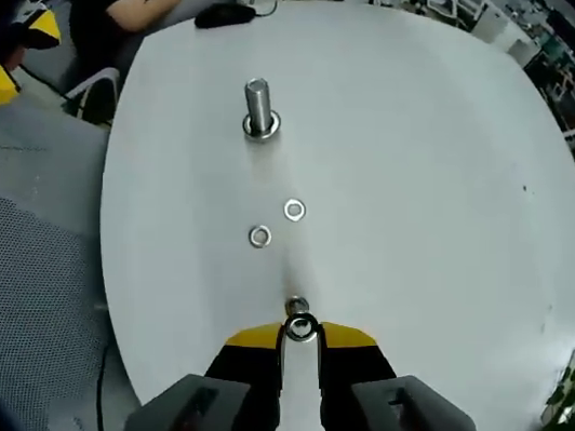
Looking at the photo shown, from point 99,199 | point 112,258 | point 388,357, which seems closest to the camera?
point 388,357

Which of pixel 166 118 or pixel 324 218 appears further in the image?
pixel 166 118

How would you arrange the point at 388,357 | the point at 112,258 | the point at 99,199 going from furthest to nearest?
the point at 99,199, the point at 112,258, the point at 388,357

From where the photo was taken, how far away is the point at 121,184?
0.687 feet

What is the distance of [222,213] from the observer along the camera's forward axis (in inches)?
7.91

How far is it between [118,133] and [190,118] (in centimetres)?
11.5

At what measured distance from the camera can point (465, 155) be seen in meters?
0.224

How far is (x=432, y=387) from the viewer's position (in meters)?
0.153

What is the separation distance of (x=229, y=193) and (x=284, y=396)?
0.196 metres

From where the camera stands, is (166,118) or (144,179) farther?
(166,118)

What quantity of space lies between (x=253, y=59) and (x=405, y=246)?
0.296m

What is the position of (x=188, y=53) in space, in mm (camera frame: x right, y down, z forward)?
(-156, -257, 268)

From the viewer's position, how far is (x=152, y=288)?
7.16 inches

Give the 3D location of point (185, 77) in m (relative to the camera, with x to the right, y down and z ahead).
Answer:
(-0.141, -0.192, 0.251)

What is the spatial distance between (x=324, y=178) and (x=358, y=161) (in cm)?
4.1

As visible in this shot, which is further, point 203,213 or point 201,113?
point 201,113

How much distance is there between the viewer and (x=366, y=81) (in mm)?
248

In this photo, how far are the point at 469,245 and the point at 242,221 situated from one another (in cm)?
24.4

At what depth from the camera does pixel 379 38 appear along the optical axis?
28.3 cm

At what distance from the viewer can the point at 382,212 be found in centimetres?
20.2

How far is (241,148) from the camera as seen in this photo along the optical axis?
0.716 feet

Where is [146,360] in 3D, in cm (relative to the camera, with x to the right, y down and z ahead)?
(-14.3, 14.4, 16.2)

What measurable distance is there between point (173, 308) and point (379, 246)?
197mm
